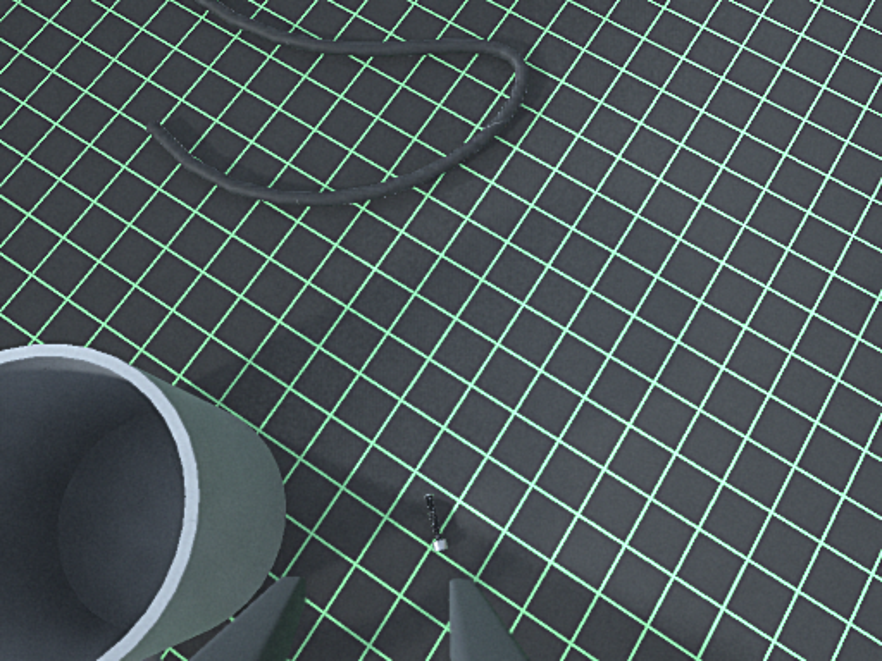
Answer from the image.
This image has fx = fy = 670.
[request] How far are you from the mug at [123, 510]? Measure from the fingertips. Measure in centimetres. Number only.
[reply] 13.4
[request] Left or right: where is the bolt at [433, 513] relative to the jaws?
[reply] right
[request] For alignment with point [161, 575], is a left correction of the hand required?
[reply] yes
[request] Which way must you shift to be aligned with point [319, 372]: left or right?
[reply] left
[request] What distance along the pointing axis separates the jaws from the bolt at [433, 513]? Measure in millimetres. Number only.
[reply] 90
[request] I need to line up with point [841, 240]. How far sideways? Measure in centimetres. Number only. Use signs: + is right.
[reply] 16.3
